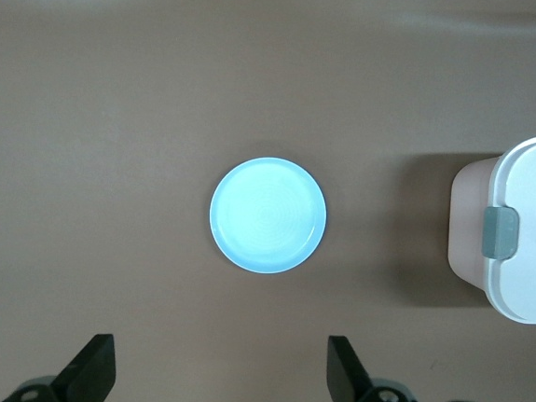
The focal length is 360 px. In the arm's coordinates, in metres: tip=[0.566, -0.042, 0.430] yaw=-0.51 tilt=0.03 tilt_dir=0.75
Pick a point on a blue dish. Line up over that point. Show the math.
Blue dish: pixel (268, 216)
Spot straight below the gripper: (235, 242)
Error right in the picture ≈ 0.054 m
Error up in the picture ≈ 0.042 m
Picture right, in the arm's axes = (cos(yaw), sin(yaw)) = (cos(-0.51), sin(-0.51)) = (0.873, -0.488)
Picture up, in the arm's axes = (-sin(yaw), cos(yaw)) = (0.488, 0.873)
Move = error right * picture right + error up * picture up = 0.054 * (0.873, -0.488) + 0.042 * (0.488, 0.873) = (0.068, 0.010) m
Target = tip + move = (0.566, -0.042) + (0.068, 0.010) = (0.634, -0.032) m
Length of the move = sqrt(0.068^2 + 0.010^2) = 0.069 m
Lined up to begin with (within 0.02 m)? 0.069 >= 0.02, so no
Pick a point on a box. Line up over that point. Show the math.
Box: pixel (501, 233)
Spot straight below the gripper: (235, 242)
Error right in the picture ≈ 0.333 m
Error up in the picture ≈ 0.022 m
Picture right, in the arm's axes = (cos(yaw), sin(yaw)) = (cos(-0.51), sin(-0.51)) = (0.873, -0.488)
Picture up, in the arm's axes = (-sin(yaw), cos(yaw)) = (0.488, 0.873)
Move = error right * picture right + error up * picture up = 0.333 * (0.873, -0.488) + 0.022 * (0.488, 0.873) = (0.301, -0.143) m
Target = tip + move = (0.566, -0.042) + (0.301, -0.143) = (0.867, -0.185) m
Length of the move = sqrt(0.301^2 + (-0.143)^2) = 0.333 m
Lined up to begin with (within 0.02 m)? 0.333 >= 0.02, so no
